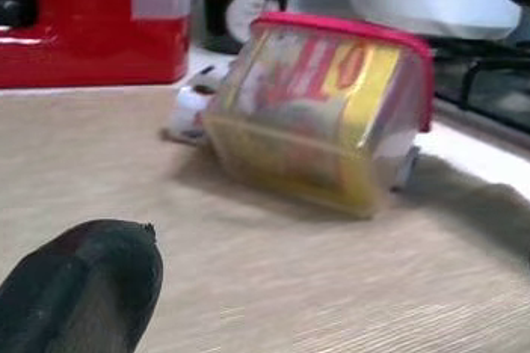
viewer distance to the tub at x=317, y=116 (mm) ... 261
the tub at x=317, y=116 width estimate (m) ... 0.096
